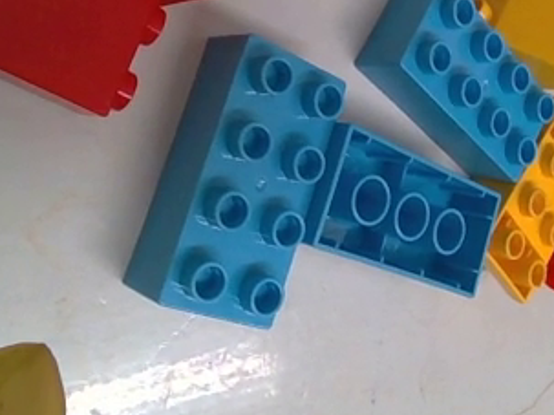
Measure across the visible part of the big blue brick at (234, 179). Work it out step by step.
Physical size: about 3.9 cm
Edges: (168, 156), (322, 210)
Size in the image = sqrt((322 - 168)^2 + (210 - 156)^2) = 163 px
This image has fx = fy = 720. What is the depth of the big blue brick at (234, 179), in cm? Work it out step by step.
Depth = focal length * physical size / size in the image = 720 * 3.9 / 163 = 17.2 cm
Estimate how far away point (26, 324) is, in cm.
15.4
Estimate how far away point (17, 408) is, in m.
0.082
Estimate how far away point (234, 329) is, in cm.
18.7
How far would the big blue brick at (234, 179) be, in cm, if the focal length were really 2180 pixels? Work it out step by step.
Depth = focal length * physical size / size in the image = 2180 * 3.9 / 163 = 52.2 cm
